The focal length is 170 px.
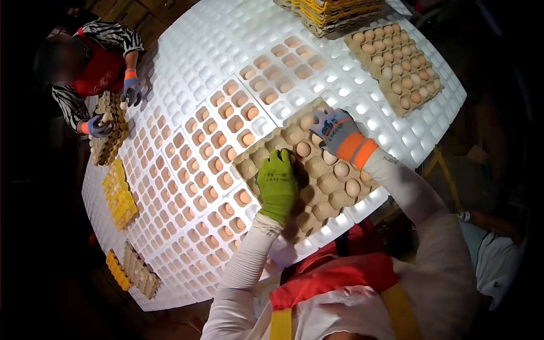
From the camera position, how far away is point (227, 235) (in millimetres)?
545

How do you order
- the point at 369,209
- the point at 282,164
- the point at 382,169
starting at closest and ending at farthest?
1. the point at 382,169
2. the point at 282,164
3. the point at 369,209

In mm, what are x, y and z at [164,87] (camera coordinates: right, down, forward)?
(-451, -321, 565)

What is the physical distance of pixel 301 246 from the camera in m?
0.515

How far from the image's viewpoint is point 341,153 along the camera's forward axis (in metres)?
0.315

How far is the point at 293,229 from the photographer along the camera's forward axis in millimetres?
436

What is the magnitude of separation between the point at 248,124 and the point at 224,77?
0.634ft

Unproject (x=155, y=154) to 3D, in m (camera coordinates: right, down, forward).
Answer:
(-0.460, -0.041, 0.568)

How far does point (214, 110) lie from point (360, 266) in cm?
56.1

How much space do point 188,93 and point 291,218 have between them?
540 millimetres

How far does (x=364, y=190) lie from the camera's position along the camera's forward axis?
0.396 m

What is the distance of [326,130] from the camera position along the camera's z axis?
325mm

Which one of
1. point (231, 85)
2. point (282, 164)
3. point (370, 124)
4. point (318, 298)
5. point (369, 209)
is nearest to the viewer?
point (318, 298)

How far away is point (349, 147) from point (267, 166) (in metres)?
0.168

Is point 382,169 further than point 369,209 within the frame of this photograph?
No

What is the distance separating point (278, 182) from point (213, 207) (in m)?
0.279

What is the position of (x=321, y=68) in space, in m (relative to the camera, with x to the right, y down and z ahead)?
(0.152, -0.302, 0.468)

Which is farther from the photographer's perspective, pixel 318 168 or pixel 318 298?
pixel 318 168

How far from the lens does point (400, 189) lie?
0.260 meters

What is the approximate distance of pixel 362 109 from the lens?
47.4cm

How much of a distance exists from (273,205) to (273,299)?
0.609 ft

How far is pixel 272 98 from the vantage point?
1.632 feet

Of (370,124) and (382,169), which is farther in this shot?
(370,124)
